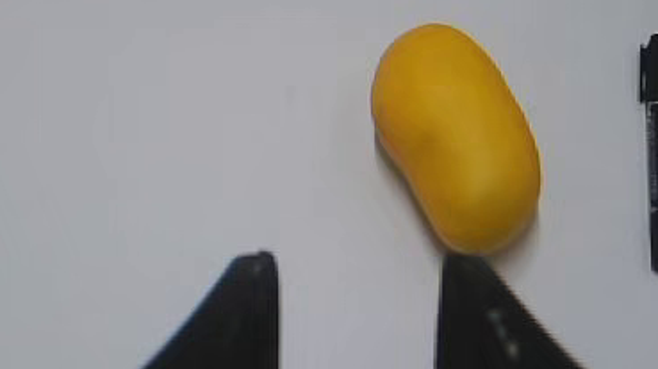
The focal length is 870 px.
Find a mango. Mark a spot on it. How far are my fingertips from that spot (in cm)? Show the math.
Where the fingertips would meet: pixel (357, 340), depth ≈ 12.0 cm
Mango: pixel (450, 122), depth ≈ 37.8 cm
Ahead = object depth - fingertip depth = 37.8 - 12.0 = 25.8 cm
Right of the fingertips ≈ 4.6 cm
Down from the fingertips ≈ -1.8 cm
Total distance = √(ahead² + right² + down²) = √(25.8² + 4.6² + (-1.8)²) = 26.3 cm
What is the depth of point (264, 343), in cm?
10.1
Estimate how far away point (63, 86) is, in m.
0.460
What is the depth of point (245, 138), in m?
0.438
